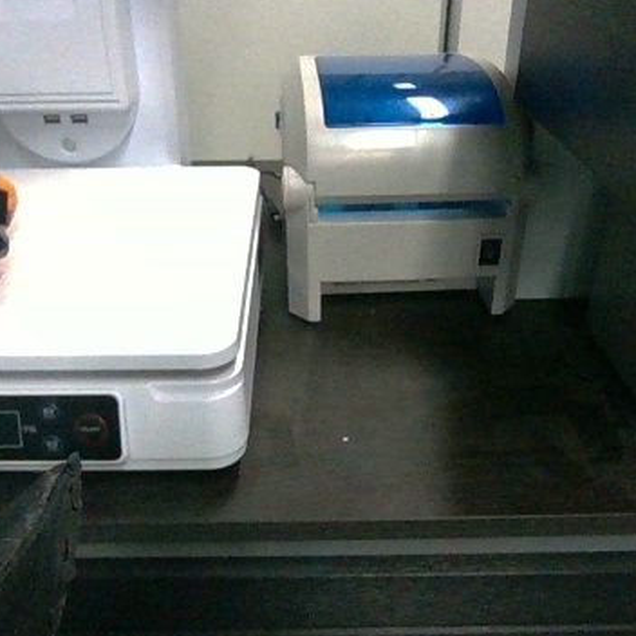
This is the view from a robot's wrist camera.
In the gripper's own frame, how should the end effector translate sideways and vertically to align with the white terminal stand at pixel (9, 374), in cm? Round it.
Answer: 16 centimetres left; 13 centimetres down
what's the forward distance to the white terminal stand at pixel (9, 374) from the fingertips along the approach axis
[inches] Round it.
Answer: approx. 9 inches
